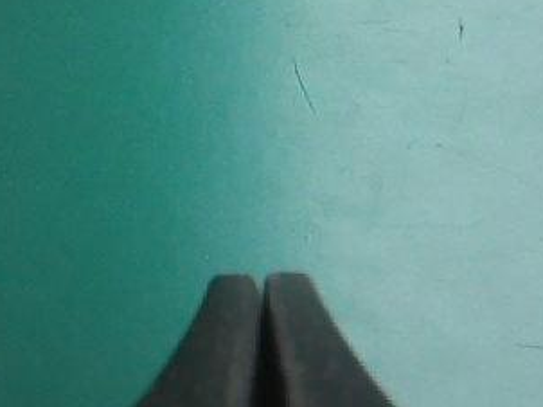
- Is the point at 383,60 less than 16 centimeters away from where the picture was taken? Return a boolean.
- False
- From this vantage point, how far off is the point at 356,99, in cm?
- 27.4 centimeters
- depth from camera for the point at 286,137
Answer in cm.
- 27.1 centimeters
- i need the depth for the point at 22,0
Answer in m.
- 0.288 meters
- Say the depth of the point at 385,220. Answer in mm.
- 262 millimeters
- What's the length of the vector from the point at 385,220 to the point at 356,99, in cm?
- 3.9 centimeters
